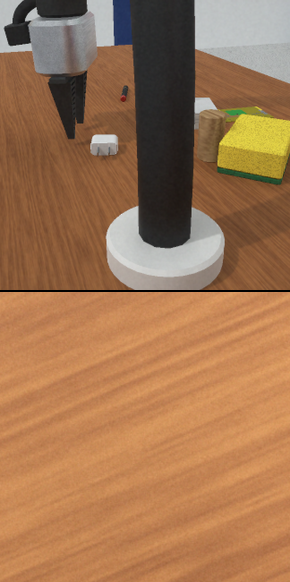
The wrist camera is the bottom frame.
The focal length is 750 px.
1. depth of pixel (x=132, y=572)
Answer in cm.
12.5cm.
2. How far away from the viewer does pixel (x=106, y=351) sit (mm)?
118mm.
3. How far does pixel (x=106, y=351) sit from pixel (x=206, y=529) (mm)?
33mm.
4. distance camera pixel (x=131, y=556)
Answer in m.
0.124m.
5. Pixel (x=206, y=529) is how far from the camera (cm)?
12.3cm.
